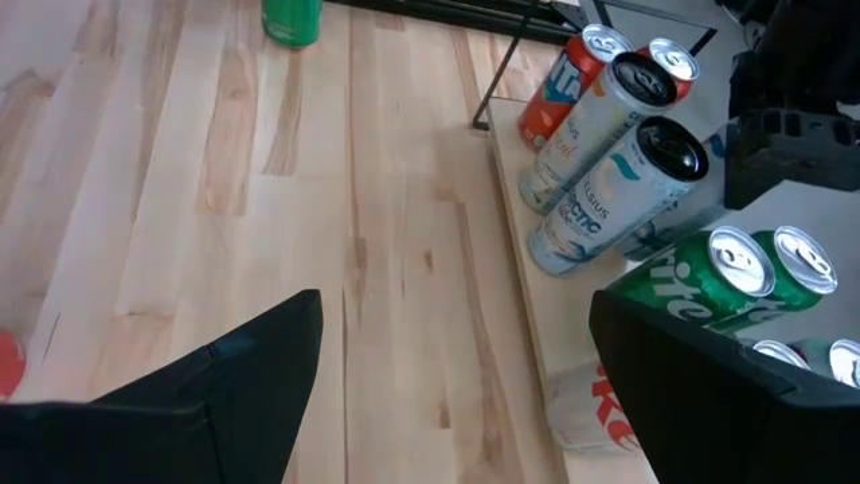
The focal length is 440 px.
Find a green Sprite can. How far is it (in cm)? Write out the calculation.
Location: (706, 277)
Opposite edges: (672, 247), (714, 321)
Size in pixels = sqrt((714 - 672)**2 + (321 - 247)**2) = 85 px
Real size ~ 5.8 cm
Depth = focal length * real size / size in pixels = 440 * 5.8 / 85 = 30.0 cm
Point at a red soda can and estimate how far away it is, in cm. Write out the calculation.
Location: (664, 49)
Opposite edges: (653, 39), (691, 86)
Size in pixels = sqrt((691 - 653)**2 + (86 - 39)**2) = 60 px
Real size ~ 5.9 cm
Depth = focal length * real size / size in pixels = 440 * 5.9 / 60 = 43.3 cm
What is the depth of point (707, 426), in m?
0.070
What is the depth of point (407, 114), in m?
0.510
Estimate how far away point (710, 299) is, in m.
0.299
